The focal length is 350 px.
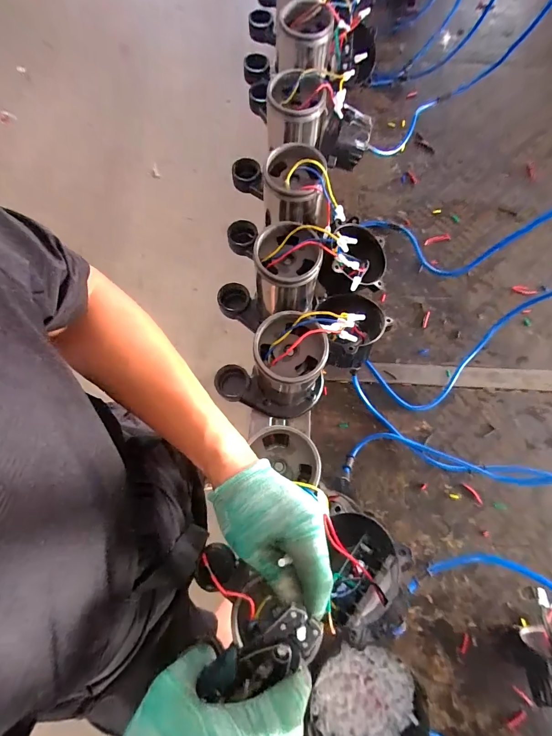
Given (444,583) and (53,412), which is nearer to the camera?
(53,412)

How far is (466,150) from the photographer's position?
0.705m

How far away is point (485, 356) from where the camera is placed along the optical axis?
1.978 ft

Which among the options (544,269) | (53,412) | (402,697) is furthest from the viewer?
(544,269)

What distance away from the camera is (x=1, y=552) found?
0.196m

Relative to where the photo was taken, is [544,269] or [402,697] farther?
[544,269]

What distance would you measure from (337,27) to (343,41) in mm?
33

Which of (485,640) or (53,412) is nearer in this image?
(53,412)

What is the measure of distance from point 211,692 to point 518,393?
0.598 metres

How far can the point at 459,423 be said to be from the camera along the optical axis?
57.3cm

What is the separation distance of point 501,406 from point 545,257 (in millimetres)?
321

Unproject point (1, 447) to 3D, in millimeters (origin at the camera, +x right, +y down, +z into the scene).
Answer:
(-155, 45, 195)

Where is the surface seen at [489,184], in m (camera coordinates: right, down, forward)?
(0.428, -0.368, 0.693)

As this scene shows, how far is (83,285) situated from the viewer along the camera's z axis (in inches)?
12.42

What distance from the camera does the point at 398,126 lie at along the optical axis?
78.2 centimetres

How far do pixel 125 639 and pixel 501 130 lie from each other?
0.993 metres

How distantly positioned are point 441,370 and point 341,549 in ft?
1.288

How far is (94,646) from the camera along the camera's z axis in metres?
0.295

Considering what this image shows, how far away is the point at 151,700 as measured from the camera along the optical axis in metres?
0.260

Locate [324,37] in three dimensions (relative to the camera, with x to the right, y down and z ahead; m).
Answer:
(0.079, -0.538, 0.562)

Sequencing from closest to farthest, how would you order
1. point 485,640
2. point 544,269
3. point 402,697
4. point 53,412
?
point 53,412 < point 402,697 < point 485,640 < point 544,269

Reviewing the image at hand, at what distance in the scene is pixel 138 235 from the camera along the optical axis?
63.52 inches

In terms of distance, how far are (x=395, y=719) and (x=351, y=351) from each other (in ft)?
1.584
